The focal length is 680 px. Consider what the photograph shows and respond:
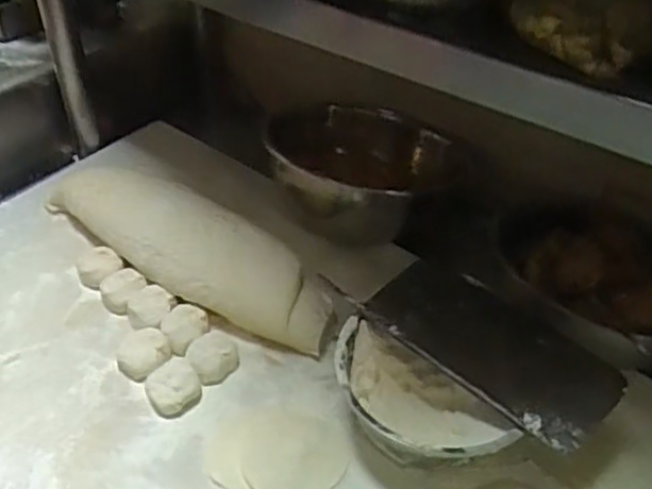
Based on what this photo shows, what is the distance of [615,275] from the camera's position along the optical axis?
73.8cm

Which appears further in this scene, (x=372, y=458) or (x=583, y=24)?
(x=372, y=458)

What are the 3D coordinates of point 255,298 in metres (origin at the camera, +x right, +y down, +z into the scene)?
(-0.076, 0.058, 0.740)

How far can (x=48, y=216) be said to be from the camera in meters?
0.864

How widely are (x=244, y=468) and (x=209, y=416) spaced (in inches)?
2.75

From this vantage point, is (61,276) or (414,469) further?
(61,276)

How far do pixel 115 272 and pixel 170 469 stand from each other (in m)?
0.254

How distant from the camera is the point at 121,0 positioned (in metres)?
1.034

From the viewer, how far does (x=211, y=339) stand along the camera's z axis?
0.724m

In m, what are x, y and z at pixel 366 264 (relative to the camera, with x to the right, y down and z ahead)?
(0.048, 0.024, 0.821)

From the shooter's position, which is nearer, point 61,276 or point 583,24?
point 583,24

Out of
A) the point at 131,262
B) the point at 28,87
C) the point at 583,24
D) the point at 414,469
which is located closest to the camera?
the point at 583,24

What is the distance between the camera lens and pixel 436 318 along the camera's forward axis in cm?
69.7

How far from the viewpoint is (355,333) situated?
67.6 cm

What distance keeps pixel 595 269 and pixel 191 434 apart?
1.504 feet

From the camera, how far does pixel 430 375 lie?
68.7cm

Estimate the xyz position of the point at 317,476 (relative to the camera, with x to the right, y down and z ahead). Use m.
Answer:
(-0.008, 0.216, 0.632)

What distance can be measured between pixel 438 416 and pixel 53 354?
0.413 m

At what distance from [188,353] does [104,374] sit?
0.092 meters

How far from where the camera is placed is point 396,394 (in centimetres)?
68.2

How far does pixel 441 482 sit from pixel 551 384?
137mm

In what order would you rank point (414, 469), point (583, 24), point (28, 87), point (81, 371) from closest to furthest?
point (583, 24) → point (414, 469) → point (81, 371) → point (28, 87)

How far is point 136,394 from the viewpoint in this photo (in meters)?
0.690
